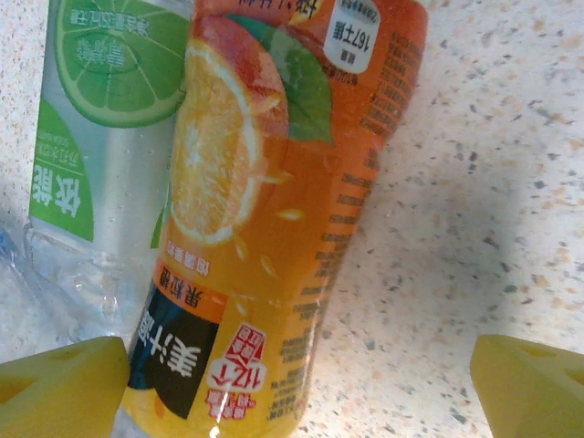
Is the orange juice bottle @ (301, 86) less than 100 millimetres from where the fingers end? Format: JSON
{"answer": true}
